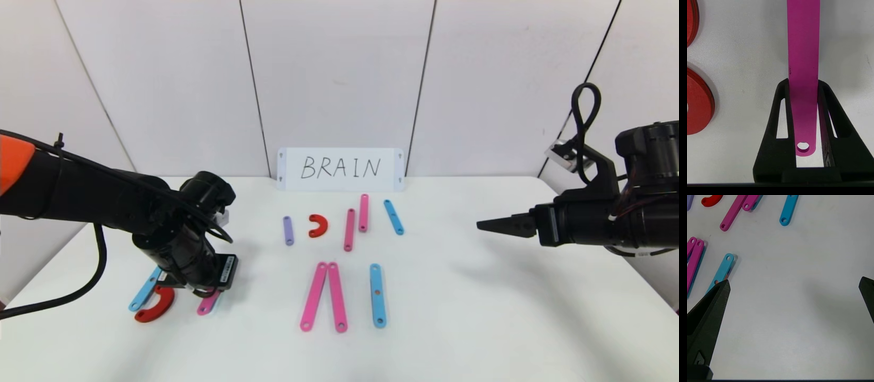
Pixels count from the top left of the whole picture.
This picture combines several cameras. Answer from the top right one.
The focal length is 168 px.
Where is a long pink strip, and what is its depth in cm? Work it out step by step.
Position in the image: (803, 39)
Edge pixels: (788, 78), (818, 78)
Size in pixels = 818 - 788 = 30 px
True size: about 1.9 cm
Distance = focal length * true size / size in pixels = 168 * 1.9 / 30 = 10.6 cm
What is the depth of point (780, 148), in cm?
7.5
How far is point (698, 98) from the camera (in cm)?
14.1
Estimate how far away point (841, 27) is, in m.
0.119
